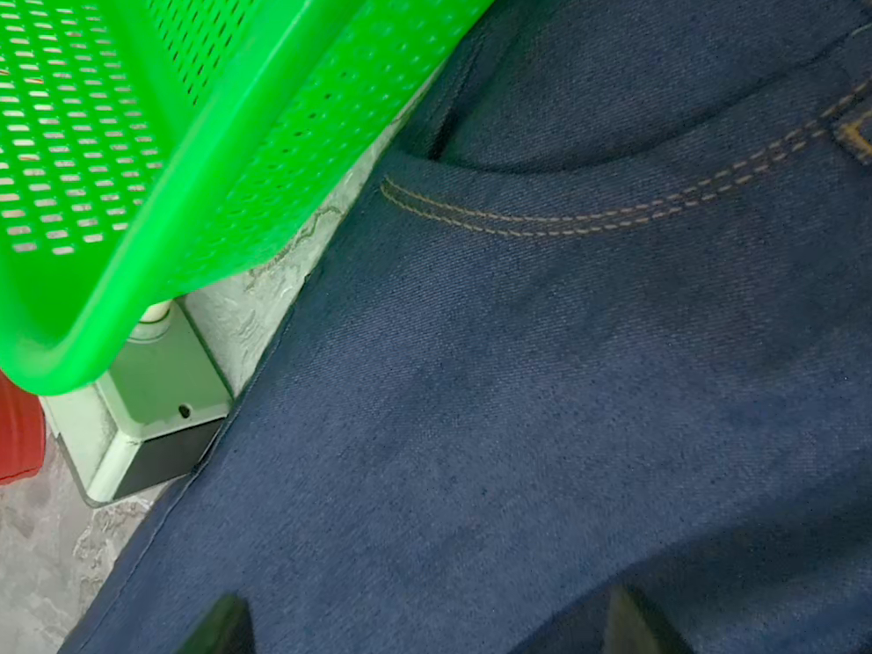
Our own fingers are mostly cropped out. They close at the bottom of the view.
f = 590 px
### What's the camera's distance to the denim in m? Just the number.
0.142

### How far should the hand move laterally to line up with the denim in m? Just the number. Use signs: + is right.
0.087

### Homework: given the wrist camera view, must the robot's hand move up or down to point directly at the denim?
up

